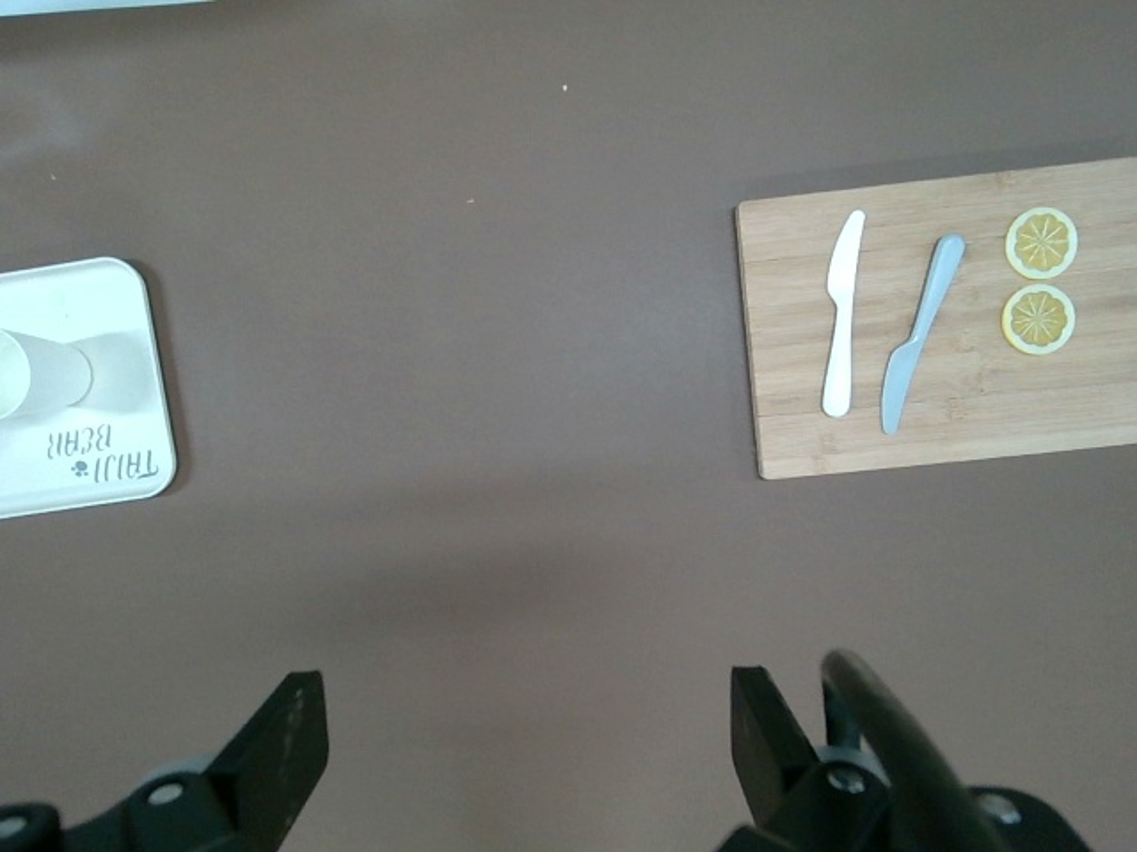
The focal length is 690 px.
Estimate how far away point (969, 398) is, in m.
0.579
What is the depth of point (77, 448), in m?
0.631
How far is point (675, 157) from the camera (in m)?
0.593
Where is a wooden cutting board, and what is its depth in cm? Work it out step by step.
Location: (985, 400)
Edges: (934, 180), (961, 458)
Size in pixels = sqrt((961 - 934)^2 + (458 - 180)^2) = 279 px
Physical size: about 23.5 cm
Depth = focal length * physical size / size in pixels = 690 * 23.5 / 279 = 58.1 cm
